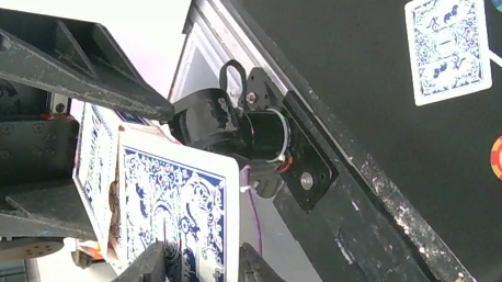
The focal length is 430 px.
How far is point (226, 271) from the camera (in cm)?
11.6
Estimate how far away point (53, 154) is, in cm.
25.4
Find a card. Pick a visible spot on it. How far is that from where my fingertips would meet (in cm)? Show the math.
Where the fingertips would meet: pixel (200, 251), depth ≈ 14.9 cm
Card: pixel (446, 20), depth ≈ 33.7 cm
Ahead = object depth − fingertip depth = 33.7 − 14.9 = 18.8 cm
Right of the fingertips ≈ 19.4 cm
Down from the fingertips ≈ -15.8 cm
Straight-line distance = √(ahead² + right² + down²) = √(18.8² + 19.4² + (-15.8)²) = 31.3 cm
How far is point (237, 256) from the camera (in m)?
0.11
